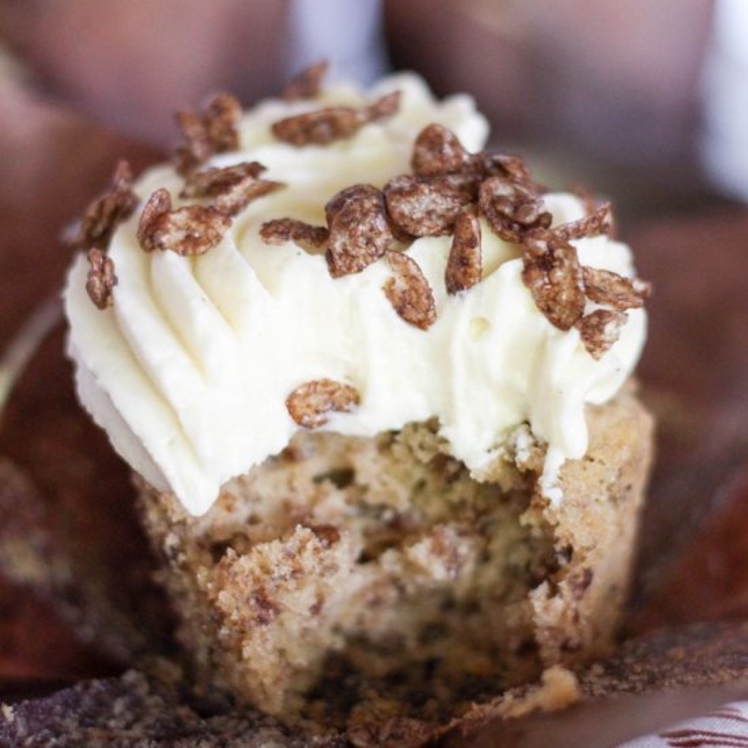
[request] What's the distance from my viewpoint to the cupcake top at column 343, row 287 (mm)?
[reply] 178 millimetres
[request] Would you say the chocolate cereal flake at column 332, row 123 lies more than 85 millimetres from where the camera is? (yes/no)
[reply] yes
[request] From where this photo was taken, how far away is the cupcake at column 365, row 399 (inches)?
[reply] 7.2 inches
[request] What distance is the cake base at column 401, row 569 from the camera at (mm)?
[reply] 193 millimetres
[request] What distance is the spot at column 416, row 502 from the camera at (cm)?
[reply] 19.4 centimetres
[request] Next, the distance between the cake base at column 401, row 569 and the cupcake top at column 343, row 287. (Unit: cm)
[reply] 3.5 centimetres
